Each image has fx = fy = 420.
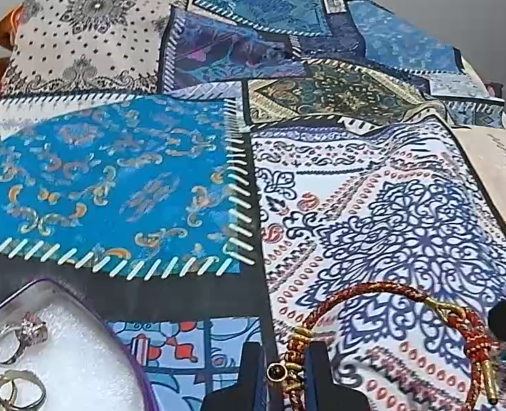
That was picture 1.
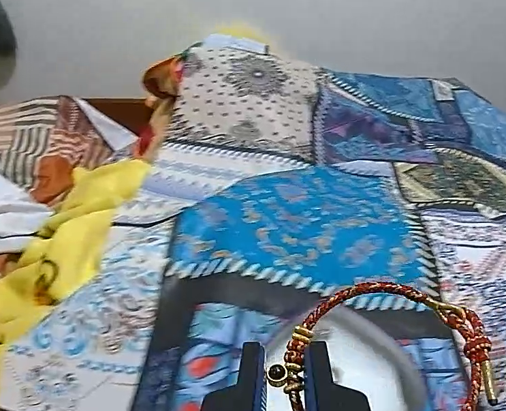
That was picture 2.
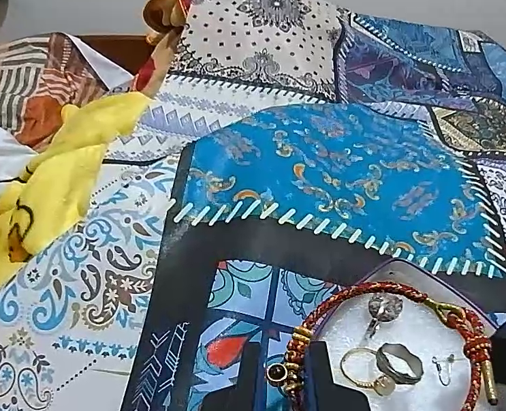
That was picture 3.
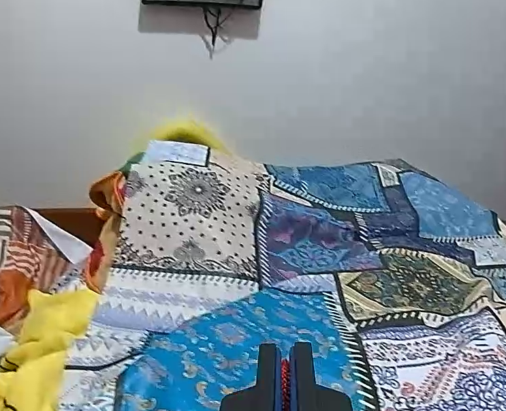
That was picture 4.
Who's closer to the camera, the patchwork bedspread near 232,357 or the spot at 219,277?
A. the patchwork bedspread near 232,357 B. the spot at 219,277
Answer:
A. the patchwork bedspread near 232,357
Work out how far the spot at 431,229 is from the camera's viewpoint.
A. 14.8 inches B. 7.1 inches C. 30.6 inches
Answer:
C. 30.6 inches
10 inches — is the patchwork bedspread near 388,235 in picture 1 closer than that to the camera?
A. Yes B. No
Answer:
A. Yes
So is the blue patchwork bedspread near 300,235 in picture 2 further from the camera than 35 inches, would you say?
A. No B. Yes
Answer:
A. No
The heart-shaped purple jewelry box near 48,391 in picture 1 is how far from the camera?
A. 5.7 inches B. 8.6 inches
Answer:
A. 5.7 inches
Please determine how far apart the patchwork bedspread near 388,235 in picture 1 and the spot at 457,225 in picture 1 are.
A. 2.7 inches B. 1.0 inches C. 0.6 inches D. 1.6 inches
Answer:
D. 1.6 inches
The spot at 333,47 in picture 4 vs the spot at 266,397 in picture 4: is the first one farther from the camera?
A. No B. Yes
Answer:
B. Yes
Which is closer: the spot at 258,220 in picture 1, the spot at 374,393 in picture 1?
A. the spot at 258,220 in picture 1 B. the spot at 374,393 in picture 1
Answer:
B. the spot at 374,393 in picture 1
